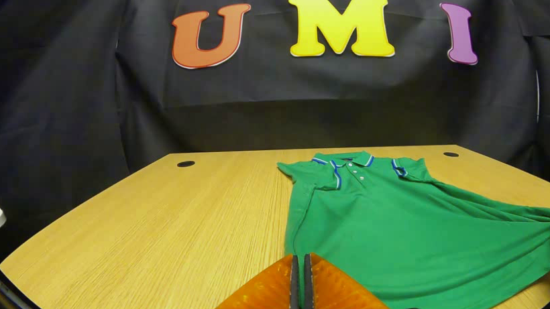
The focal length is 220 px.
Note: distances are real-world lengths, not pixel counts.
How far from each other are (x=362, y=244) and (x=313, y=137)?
0.499 metres

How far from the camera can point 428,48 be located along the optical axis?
540 millimetres

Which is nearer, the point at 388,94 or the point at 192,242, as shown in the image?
the point at 192,242

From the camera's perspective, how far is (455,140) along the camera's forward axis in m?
0.616

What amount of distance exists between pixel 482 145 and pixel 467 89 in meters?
0.265

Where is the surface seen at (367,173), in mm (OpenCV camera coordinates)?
(197, 47, 429)

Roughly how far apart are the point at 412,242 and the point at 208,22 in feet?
2.973

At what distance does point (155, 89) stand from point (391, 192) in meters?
0.834

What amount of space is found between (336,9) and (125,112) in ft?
2.896

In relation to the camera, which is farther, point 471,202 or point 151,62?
point 151,62

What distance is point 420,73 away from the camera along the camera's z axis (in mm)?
576

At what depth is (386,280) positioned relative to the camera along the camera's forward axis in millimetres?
162

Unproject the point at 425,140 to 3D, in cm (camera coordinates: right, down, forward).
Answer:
(54.4, -6.6, 64.4)

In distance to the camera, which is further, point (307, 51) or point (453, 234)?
point (307, 51)

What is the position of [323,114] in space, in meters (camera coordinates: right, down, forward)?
(0.152, -0.145, 0.662)

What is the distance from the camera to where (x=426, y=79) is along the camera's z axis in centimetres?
57.8

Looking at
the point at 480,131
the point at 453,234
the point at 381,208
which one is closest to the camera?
the point at 453,234

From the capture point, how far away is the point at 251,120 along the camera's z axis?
694 millimetres

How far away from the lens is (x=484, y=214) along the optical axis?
20.1cm

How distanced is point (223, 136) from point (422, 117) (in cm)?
70.2

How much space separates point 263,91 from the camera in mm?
665

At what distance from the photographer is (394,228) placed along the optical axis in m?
0.247

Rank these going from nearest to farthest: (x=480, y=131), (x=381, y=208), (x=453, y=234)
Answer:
(x=453, y=234) → (x=381, y=208) → (x=480, y=131)
